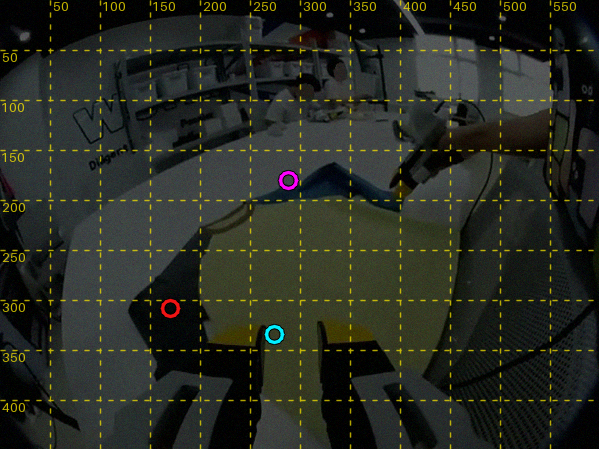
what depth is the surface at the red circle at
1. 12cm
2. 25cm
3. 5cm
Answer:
2
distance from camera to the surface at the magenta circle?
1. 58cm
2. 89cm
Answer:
1
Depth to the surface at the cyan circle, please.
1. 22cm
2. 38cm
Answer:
1
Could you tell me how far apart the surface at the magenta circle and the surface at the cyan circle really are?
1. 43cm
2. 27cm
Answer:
1
